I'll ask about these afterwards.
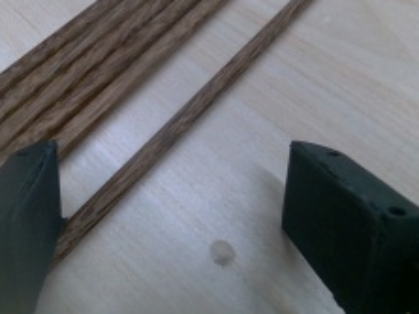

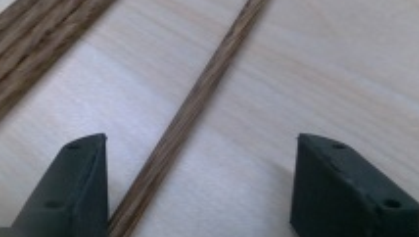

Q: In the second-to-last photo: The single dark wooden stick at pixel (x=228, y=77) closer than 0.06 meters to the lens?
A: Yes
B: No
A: B
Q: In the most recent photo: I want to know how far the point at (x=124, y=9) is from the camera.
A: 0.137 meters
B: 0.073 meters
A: A
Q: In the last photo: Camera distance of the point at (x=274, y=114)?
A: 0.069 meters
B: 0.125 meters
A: B
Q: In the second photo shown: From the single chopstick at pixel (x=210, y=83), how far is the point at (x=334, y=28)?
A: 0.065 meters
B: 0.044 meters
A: B
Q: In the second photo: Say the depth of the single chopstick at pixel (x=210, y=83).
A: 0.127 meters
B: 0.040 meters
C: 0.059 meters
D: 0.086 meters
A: A
